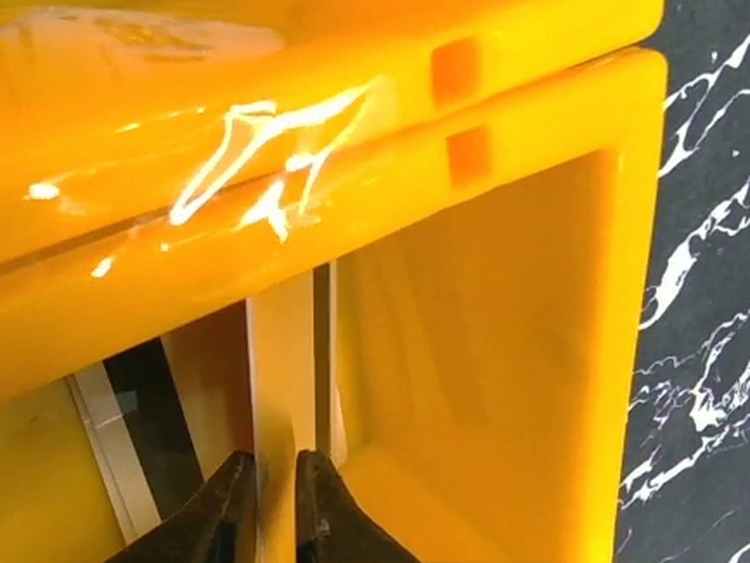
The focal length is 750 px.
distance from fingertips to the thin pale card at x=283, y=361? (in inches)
The gap is 0.8 in.
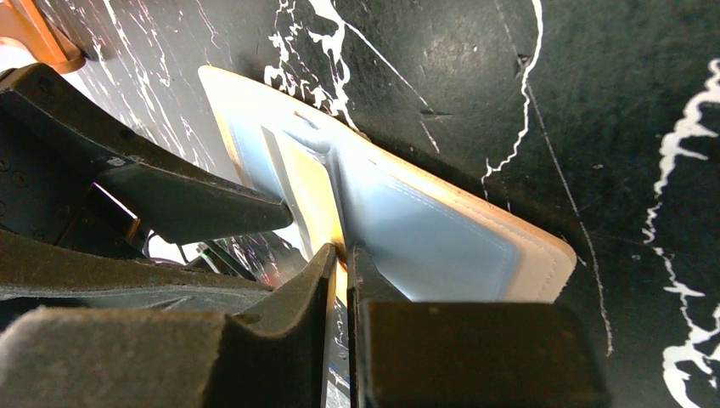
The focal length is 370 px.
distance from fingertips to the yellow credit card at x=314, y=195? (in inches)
The gap is 1.0 in.
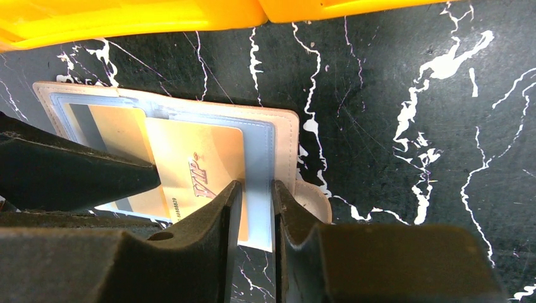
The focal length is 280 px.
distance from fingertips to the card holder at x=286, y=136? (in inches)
The gap is 1.4 in.
